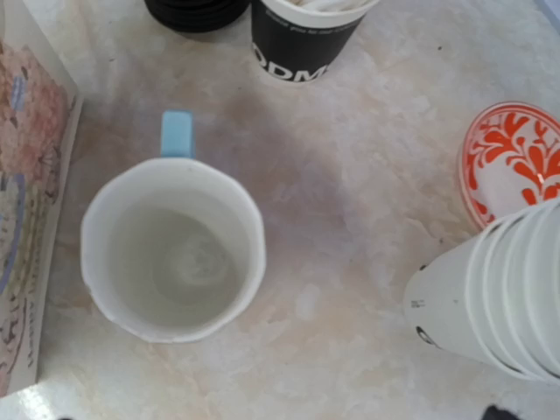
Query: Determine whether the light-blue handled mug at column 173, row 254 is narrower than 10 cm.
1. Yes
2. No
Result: 1
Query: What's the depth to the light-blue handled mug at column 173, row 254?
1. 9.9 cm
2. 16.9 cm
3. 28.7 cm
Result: 3
